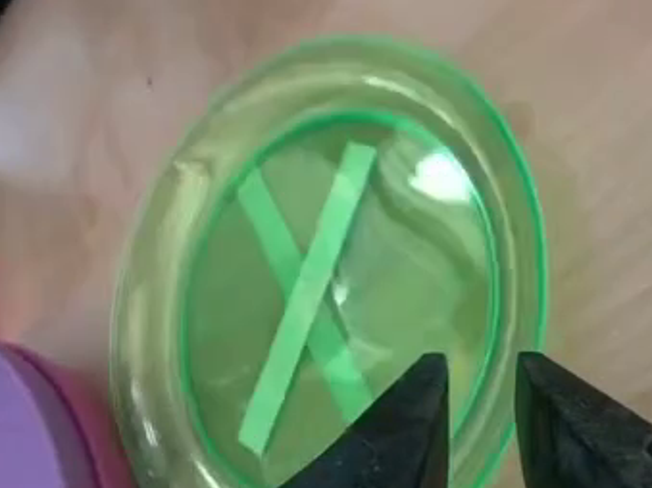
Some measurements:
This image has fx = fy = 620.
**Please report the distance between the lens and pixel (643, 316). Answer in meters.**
Roughly 0.130 m

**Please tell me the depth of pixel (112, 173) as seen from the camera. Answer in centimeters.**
Roughly 36.7 cm

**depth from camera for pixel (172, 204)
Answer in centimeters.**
Roughly 24.0 cm

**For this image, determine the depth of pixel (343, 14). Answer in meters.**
Roughly 0.214 m

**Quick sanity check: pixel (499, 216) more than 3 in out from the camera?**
Yep

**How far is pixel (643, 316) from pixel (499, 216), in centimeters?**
Roughly 4.5 cm

